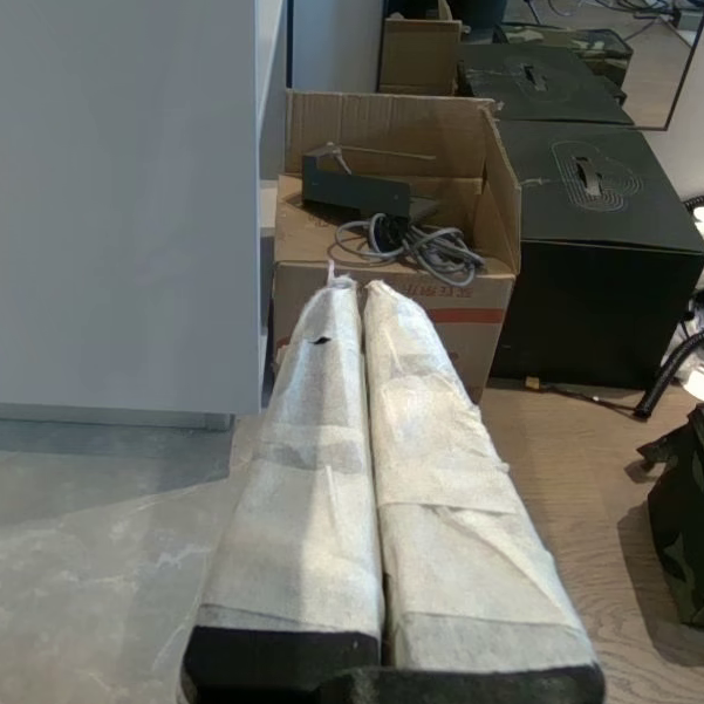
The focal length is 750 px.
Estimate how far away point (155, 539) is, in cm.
91.2
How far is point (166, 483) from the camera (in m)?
0.978
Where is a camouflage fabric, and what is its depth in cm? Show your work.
Position in the image: (600, 46)
Edges: (523, 24), (629, 63)
Span in pixels = sqrt((629 - 523)^2 + (63 - 24)^2) = 113 px
Real span: about 19.4 cm
Depth = focal length * real span / span in pixels = 750 * 19.4 / 113 = 128.8 cm
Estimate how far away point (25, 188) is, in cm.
72.7
